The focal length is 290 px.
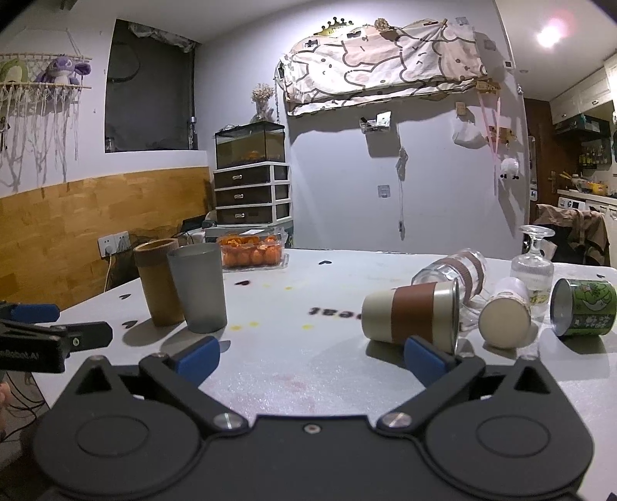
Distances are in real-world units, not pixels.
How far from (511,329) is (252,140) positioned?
4.178 ft

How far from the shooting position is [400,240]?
4.142 ft

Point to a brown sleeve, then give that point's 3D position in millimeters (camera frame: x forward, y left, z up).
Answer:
[413,314], at (270, -97, -46)

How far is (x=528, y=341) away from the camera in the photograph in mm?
270

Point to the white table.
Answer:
(309,370)

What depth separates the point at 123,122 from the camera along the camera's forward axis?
105.1 cm

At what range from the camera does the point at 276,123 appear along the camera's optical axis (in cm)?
124.1

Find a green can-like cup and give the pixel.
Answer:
[584, 306]

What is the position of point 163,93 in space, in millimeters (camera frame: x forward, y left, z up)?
(1246, 868, 1000)

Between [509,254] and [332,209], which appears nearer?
[509,254]

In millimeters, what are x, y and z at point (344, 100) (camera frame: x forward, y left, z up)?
(1127, -130, 752)

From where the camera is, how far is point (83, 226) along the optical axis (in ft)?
2.943

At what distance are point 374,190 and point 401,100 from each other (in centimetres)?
44.2

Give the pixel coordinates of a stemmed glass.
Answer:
[534,258]

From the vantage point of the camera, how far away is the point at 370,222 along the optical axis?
1303mm

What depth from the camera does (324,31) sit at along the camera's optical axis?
1.067m

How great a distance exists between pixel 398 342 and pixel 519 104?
1.236 m

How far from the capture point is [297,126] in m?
1.293

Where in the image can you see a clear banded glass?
(453,274)

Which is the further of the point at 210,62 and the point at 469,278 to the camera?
the point at 210,62

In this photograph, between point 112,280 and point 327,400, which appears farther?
point 112,280

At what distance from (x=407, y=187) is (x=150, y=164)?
1241mm

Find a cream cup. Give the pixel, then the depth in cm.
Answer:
(505,318), 26.0 cm
